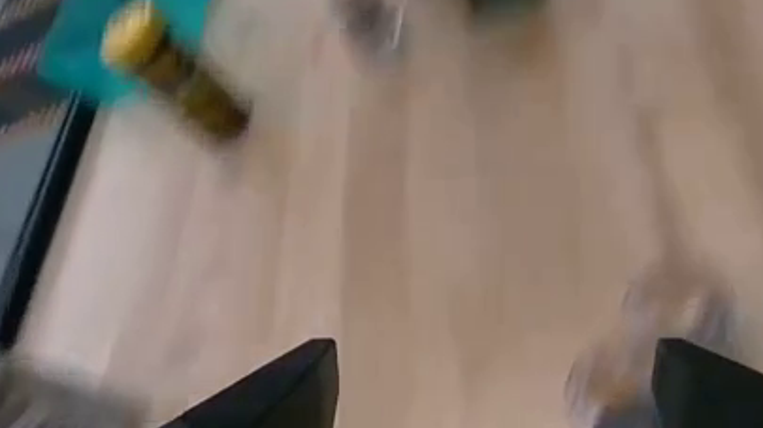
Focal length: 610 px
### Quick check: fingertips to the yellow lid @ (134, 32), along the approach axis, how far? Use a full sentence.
Along where the gripper points, the separation between its tips and the yellow lid @ (134, 32) is 341 millimetres.

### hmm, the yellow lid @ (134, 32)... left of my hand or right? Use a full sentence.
The yellow lid @ (134, 32) lies to the gripper's left.

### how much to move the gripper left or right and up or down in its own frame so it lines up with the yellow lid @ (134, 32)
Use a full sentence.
In the gripper frame, pointing the fingers straight at the yellow lid @ (134, 32) calls for a shift of 213 millimetres to the left and 65 millimetres up.

